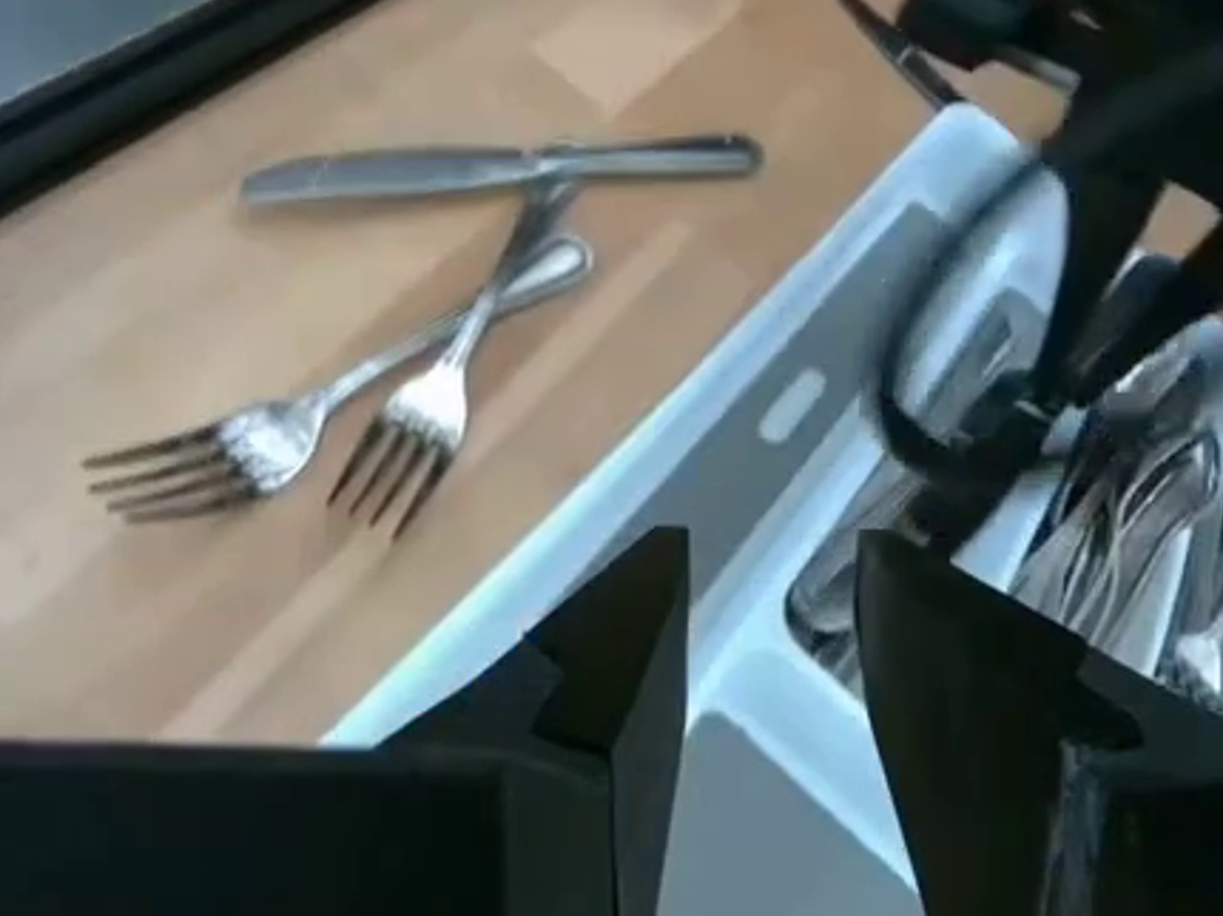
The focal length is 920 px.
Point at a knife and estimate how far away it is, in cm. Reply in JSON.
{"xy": [399, 172], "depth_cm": 33.9}
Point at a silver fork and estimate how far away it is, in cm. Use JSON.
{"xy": [228, 462], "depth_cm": 27.3}
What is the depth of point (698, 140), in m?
0.41
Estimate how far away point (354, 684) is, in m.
0.26
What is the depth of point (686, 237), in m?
0.38
